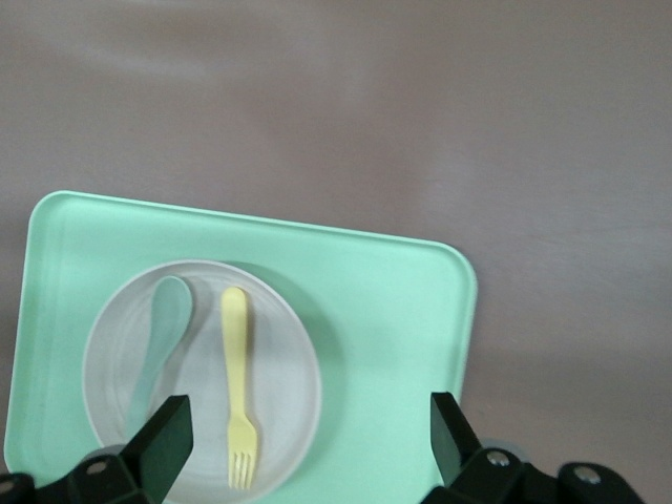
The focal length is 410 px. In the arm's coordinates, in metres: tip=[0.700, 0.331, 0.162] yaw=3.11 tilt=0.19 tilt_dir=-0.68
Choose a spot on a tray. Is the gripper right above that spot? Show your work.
Tray: at (383, 303)
Going straight down, the gripper lands at: (355, 328)
Offset right in the picture: about 0.023 m
Offset up in the picture: about 0.020 m
Picture right, in the arm's axes = (cos(yaw), sin(yaw)) = (cos(3.11), sin(3.11)) = (-1.000, 0.032)
Picture up, in the arm's axes = (-sin(yaw), cos(yaw)) = (-0.032, -1.000)
Move = offset right * picture right + offset up * picture up = 0.023 * (-1.000, 0.032) + 0.020 * (-0.032, -1.000) = (-0.024, -0.019) m
Target = tip + move = (0.700, 0.331) + (-0.024, -0.019) = (0.676, 0.312) m
Length of the move = sqrt((-0.024)^2 + (-0.019)^2) = 0.031 m
Lined up (within 0.02 m)? 0.031 >= 0.02, so no
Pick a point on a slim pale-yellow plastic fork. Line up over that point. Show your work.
Slim pale-yellow plastic fork: at (234, 298)
Going straight down, the gripper lands at: (355, 328)
Offset right in the picture: about -0.096 m
Offset up in the picture: about 0.025 m
Picture right, in the arm's axes = (cos(yaw), sin(yaw)) = (cos(3.11), sin(3.11)) = (-1.000, 0.032)
Picture up, in the arm's axes = (-sin(yaw), cos(yaw)) = (-0.032, -1.000)
Move = offset right * picture right + offset up * picture up = -0.096 * (-1.000, 0.032) + 0.025 * (-0.032, -1.000) = (0.095, -0.028) m
Target = tip + move = (0.700, 0.331) + (0.095, -0.028) = (0.795, 0.303) m
Length of the move = sqrt(0.095^2 + (-0.028)^2) = 0.099 m
Lined up to begin with (within 0.02 m)? 0.099 >= 0.02, so no
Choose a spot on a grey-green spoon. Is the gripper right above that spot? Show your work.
Grey-green spoon: at (171, 298)
Going straight down, the gripper lands at: (355, 328)
Offset right in the picture: about -0.145 m
Offset up in the picture: about 0.025 m
Picture right, in the arm's axes = (cos(yaw), sin(yaw)) = (cos(3.11), sin(3.11)) = (-1.000, 0.032)
Picture up, in the arm's axes = (-sin(yaw), cos(yaw)) = (-0.032, -1.000)
Move = offset right * picture right + offset up * picture up = -0.145 * (-1.000, 0.032) + 0.025 * (-0.032, -1.000) = (0.144, -0.030) m
Target = tip + move = (0.700, 0.331) + (0.144, -0.030) = (0.844, 0.301) m
Length of the move = sqrt(0.144^2 + (-0.030)^2) = 0.147 m
Lined up (within 0.02 m)? 0.147 >= 0.02, so no
